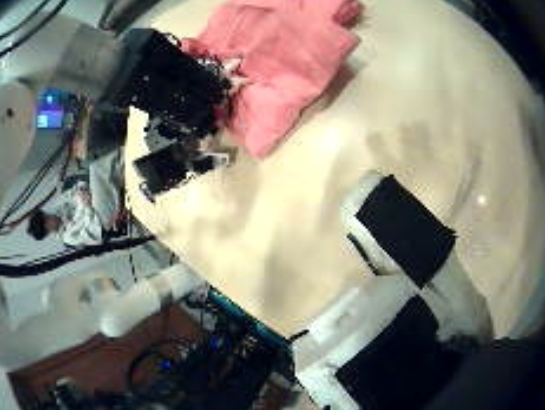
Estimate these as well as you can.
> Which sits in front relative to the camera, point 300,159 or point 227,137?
point 300,159
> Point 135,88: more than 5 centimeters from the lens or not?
yes
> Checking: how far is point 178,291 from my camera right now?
40.0 centimeters
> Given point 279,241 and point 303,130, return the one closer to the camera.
point 303,130
